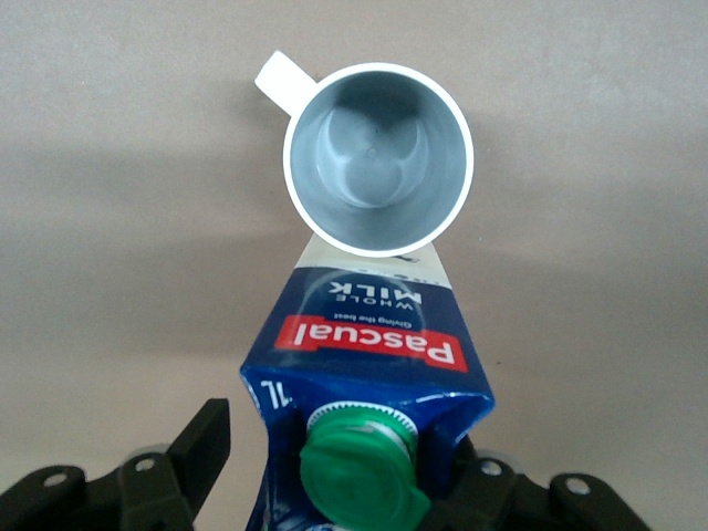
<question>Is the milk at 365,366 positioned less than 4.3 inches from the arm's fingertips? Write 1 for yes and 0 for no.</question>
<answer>1</answer>
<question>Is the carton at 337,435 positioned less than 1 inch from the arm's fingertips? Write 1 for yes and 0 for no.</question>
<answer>0</answer>
